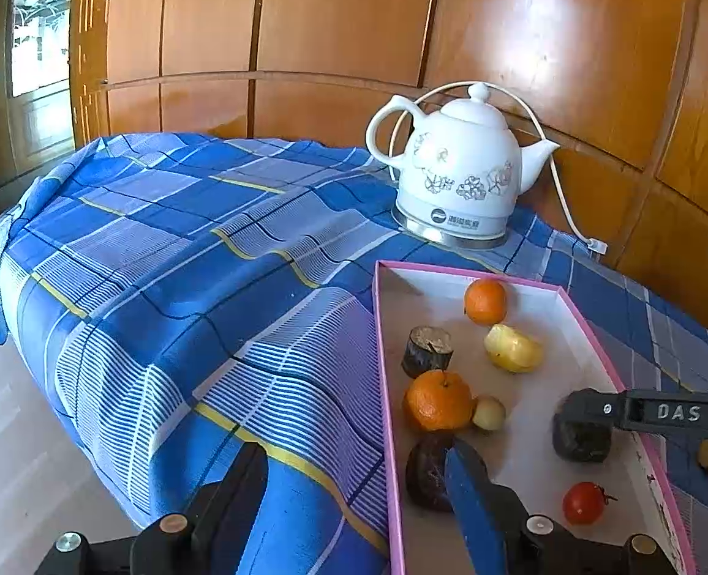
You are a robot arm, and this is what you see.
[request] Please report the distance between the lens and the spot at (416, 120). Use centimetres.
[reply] 42.5 centimetres
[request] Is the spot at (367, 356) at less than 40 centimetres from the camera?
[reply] yes
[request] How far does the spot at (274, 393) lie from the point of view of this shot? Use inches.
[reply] 8.7 inches
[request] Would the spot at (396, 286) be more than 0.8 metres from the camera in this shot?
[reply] no
